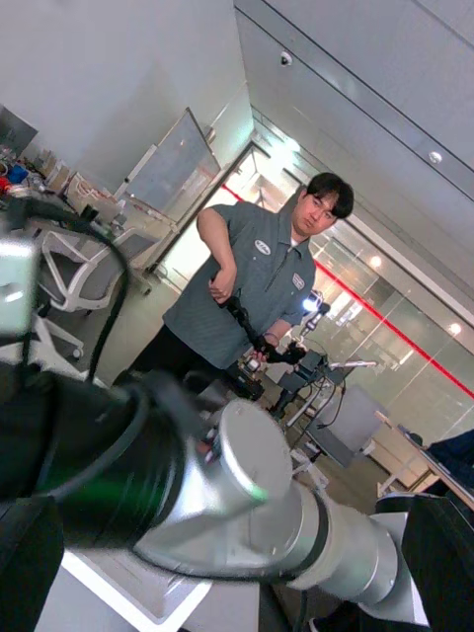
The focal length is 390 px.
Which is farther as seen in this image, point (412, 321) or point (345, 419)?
point (412, 321)

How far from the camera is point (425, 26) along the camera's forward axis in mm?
2154

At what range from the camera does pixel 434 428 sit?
508.8 centimetres

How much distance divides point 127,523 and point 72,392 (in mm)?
75

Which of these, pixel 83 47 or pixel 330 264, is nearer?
pixel 83 47

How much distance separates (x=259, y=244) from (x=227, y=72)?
3182 mm

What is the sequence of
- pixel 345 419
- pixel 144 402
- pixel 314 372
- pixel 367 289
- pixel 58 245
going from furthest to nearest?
pixel 367 289 > pixel 345 419 > pixel 58 245 > pixel 314 372 > pixel 144 402

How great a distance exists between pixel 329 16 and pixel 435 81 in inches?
33.69

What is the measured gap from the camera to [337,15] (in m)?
2.54

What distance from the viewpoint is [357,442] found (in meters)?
3.49

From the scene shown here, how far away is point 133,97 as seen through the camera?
119.18 inches

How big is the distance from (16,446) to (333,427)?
144.78 inches

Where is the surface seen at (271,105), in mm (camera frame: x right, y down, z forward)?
(413, -2429, 4419)

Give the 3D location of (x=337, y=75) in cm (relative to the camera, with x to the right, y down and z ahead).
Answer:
(82.4, -194.7, 309.5)

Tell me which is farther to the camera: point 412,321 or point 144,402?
point 412,321

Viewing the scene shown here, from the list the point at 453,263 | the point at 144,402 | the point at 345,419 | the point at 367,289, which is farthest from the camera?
the point at 367,289

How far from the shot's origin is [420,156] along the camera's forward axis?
10.618 feet

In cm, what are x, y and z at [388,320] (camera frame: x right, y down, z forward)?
(212.3, 5.7, 534.9)

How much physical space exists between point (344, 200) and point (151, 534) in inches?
57.87

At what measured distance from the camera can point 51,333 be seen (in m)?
2.38

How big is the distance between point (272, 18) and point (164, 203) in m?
2.06

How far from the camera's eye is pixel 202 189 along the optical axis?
5010 millimetres

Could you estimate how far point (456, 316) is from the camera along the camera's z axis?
198.21 inches
